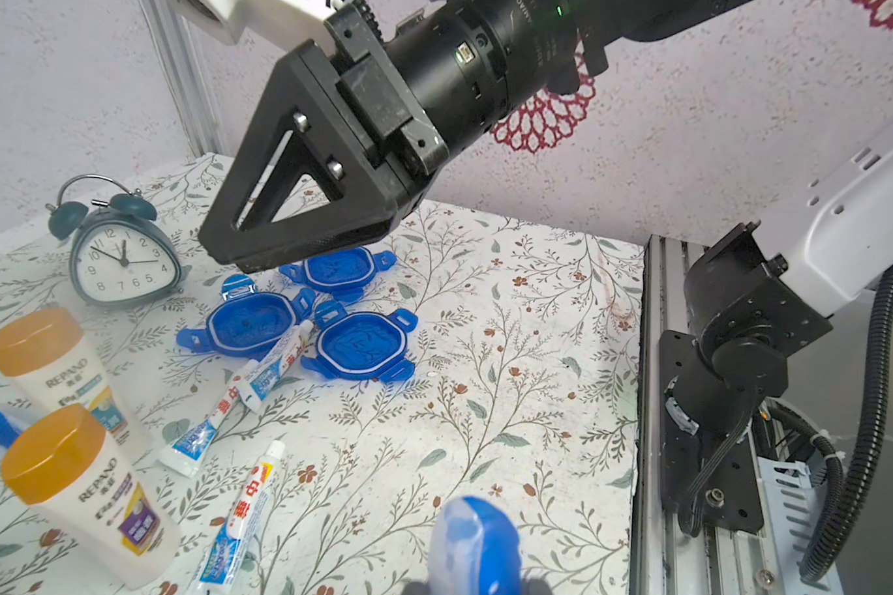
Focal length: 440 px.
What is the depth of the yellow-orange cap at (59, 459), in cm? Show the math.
Real size ≈ 3.1 cm
Endpoints: (30, 427), (76, 479)
Size in the image = √((76 - 30)² + (479 - 427)²) = 69 px
Distance from the camera = focal length × real size / size in the image = 440 × 3.1 / 69 = 19.8 cm
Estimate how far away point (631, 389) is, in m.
0.413
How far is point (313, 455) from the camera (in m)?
0.340
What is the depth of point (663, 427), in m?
0.373
